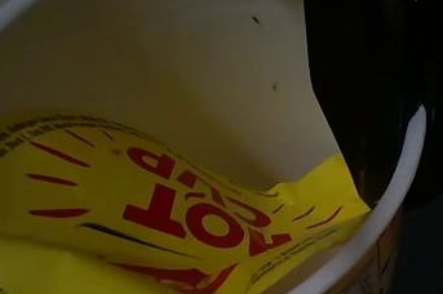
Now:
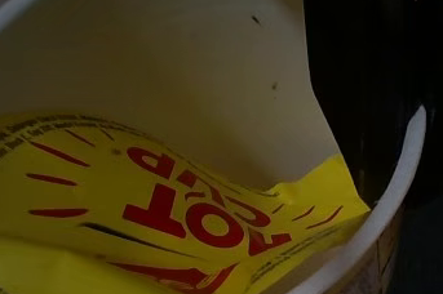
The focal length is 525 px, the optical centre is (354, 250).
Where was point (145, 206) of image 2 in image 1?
on the gripper
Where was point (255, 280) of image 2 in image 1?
on the gripper
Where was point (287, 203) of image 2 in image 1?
moved
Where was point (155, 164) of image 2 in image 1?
on the gripper
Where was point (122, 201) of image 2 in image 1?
on the gripper
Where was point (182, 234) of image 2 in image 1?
on the gripper
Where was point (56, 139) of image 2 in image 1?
on the gripper
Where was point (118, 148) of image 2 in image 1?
on the gripper
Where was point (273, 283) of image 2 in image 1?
on the gripper
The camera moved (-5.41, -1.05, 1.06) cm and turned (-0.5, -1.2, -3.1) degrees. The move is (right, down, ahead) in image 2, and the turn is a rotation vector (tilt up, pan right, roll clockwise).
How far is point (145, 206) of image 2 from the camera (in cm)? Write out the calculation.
Same point in image 1: it moves with the camera, so can't triangulate
Depth ~ 11.1 cm
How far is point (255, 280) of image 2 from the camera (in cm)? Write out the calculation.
Same point in image 1: it moves with the camera, so can't triangulate
Depth ~ 8.8 cm
